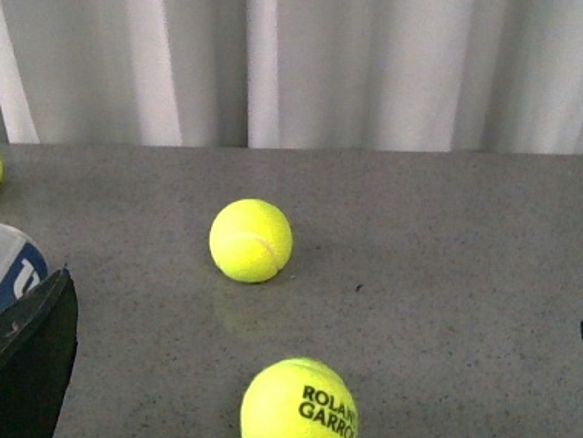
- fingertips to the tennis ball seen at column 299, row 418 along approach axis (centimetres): 13.7
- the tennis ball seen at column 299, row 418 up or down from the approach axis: down
